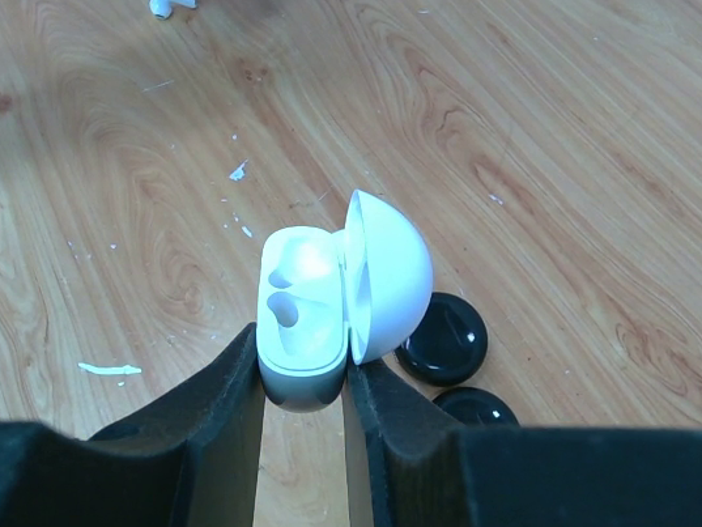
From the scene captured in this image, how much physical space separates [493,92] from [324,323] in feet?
0.955

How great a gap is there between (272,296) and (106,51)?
0.327m

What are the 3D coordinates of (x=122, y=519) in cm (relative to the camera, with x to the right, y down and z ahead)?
(-2.3, 2.6, 4.9)

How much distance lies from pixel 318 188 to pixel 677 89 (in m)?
0.259

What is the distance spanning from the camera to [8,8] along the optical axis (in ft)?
1.210

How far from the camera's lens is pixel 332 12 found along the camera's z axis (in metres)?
0.377

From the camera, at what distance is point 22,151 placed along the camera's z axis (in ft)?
1.038

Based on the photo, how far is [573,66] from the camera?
364 millimetres

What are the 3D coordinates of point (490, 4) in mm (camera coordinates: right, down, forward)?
(105, -194, 387)

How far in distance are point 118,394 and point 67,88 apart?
0.219 meters

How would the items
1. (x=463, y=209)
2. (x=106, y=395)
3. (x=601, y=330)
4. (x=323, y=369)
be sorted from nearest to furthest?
(x=323, y=369) → (x=106, y=395) → (x=601, y=330) → (x=463, y=209)

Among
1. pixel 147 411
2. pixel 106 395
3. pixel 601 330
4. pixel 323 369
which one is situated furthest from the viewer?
pixel 601 330

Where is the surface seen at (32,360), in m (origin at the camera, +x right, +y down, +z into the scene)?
(-0.171, 0.052, 0.262)

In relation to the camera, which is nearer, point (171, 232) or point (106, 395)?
point (106, 395)

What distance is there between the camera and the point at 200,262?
0.949 ft

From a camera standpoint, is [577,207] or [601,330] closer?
[601,330]

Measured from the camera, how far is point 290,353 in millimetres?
108

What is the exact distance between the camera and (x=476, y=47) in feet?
1.206

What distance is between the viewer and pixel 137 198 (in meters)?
0.306

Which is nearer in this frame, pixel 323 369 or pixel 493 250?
pixel 323 369

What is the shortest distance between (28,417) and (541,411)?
26.3cm

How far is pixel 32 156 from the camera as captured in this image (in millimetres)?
315

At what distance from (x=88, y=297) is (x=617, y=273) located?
301mm
